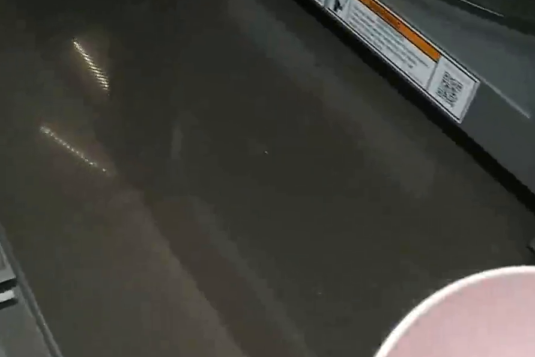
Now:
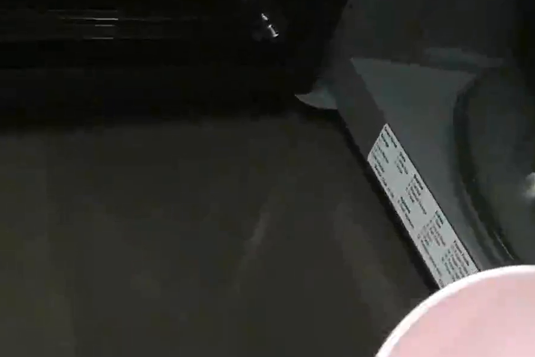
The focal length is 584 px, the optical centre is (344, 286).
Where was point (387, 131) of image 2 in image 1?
out of view
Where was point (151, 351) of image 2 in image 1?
[99, 51]
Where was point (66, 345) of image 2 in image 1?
[37, 54]
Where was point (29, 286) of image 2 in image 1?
[2, 31]
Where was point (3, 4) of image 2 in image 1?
out of view
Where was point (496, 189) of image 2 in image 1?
out of view
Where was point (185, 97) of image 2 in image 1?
out of view
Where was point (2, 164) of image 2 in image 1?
out of view
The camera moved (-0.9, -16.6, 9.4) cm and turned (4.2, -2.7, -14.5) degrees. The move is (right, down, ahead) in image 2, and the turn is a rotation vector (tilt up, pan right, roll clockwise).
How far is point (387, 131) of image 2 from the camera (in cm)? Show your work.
In image 1: out of view, so can't triangulate
Depth ≈ 33.6 cm
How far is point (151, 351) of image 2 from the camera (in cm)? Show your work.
In image 1: (99, 51)
Lens distortion: too large to triangulate
Depth ≈ 24.2 cm
